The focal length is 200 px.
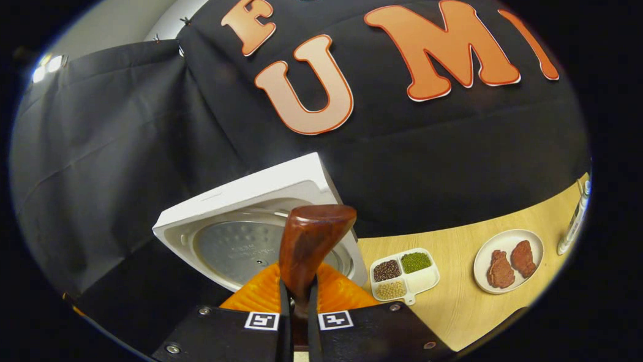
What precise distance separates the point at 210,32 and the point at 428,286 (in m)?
1.234

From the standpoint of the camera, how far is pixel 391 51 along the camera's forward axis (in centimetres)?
36.6

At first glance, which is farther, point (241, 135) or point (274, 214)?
point (241, 135)

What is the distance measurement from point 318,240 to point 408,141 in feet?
1.644

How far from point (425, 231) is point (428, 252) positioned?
0.201 m

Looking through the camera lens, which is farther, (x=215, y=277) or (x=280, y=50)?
(x=280, y=50)

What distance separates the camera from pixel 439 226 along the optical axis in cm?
59.0

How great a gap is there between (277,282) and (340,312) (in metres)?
0.047

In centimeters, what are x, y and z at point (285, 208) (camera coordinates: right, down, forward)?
(-2.5, 2.2, 13.6)

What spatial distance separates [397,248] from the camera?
1.696 feet

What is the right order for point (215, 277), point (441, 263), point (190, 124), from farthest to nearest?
1. point (190, 124)
2. point (441, 263)
3. point (215, 277)

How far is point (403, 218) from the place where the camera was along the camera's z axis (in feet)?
2.099

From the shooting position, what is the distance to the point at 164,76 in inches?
20.94

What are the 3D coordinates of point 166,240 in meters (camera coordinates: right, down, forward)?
(-0.154, 0.073, 0.145)

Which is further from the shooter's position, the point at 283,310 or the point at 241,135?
the point at 241,135

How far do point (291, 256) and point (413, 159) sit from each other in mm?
521

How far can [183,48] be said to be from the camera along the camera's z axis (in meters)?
0.588

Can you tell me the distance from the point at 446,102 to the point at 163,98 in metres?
0.975

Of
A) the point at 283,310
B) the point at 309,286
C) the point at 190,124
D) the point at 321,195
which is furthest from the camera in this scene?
the point at 190,124

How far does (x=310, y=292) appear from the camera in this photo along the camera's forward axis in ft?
0.329

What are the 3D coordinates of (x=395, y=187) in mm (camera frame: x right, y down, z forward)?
(237, 26, 590)

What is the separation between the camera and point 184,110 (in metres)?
0.600

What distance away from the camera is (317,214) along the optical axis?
0.269ft
